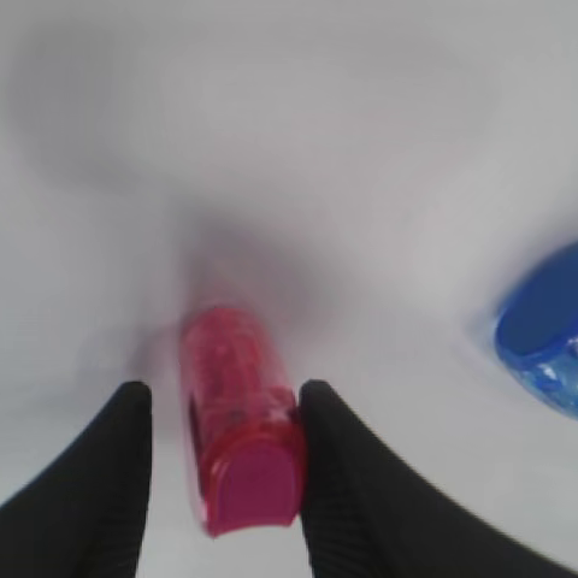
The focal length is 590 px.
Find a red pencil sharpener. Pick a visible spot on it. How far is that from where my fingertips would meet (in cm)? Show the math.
Where the fingertips would meet: pixel (227, 425), depth ≈ 12.0 cm
Red pencil sharpener: pixel (247, 438), depth ≈ 9.3 cm
Ahead = object depth - fingertip depth = 9.3 - 12.0 = -2.7 cm
Right of the fingertips ≈ 0.3 cm
Down from the fingertips ≈ -0.5 cm
Total distance = √(ahead² + right² + down²) = √((-2.7)² + 0.3² + (-0.5)²) = 2.8 cm
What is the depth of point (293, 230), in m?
0.12
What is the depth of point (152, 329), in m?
0.12
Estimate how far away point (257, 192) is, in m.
0.12
